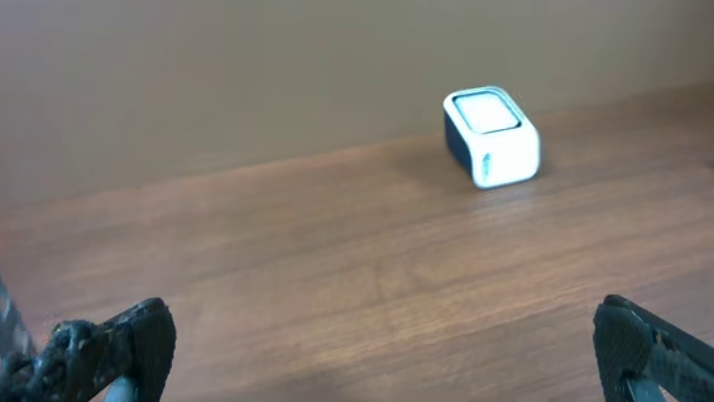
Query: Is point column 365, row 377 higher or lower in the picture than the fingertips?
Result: Point column 365, row 377 is lower in the picture.
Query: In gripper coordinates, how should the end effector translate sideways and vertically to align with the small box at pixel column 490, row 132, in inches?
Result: Aligning the claw with the small box at pixel column 490, row 132 in the gripper's own frame takes 4.9 inches to the right and 3.8 inches down.
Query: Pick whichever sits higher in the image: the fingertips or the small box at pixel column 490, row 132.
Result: The small box at pixel column 490, row 132 is higher in the image.
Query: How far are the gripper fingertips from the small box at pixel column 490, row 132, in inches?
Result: The fingertips are 16.7 inches from the small box at pixel column 490, row 132.
